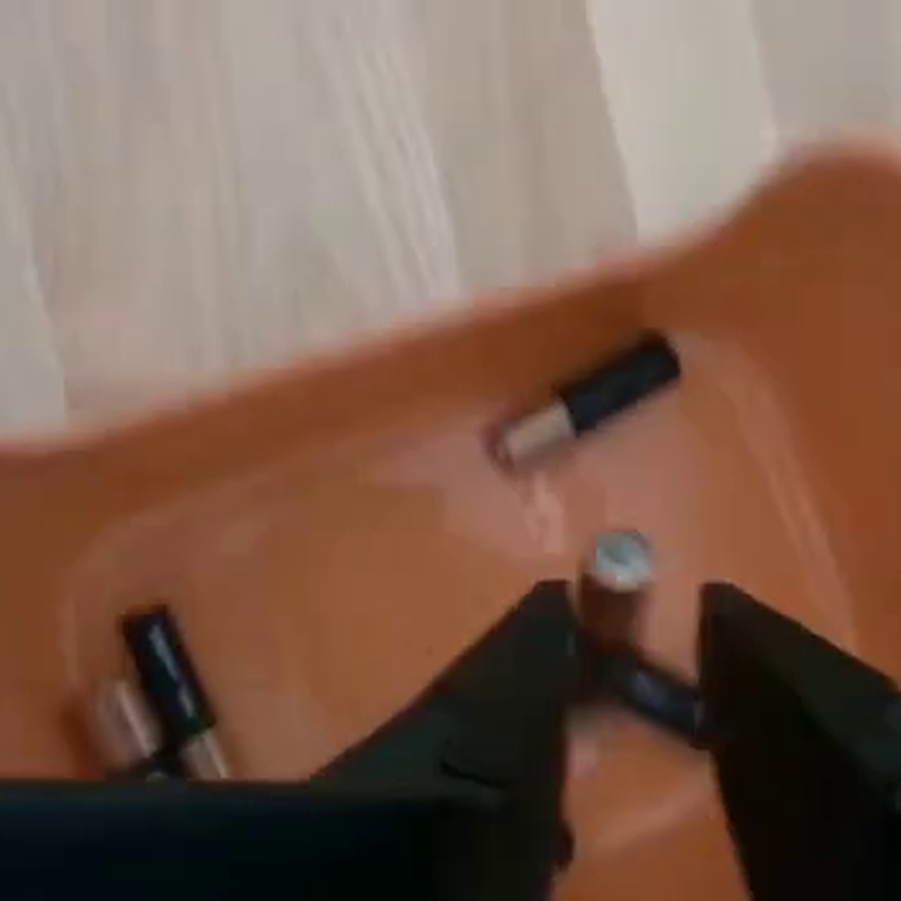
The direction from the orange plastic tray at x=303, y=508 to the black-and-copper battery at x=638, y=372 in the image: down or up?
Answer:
Up.
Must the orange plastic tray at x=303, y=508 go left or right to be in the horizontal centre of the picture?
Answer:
Right.
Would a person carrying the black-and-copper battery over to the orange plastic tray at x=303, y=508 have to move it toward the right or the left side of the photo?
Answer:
Left.
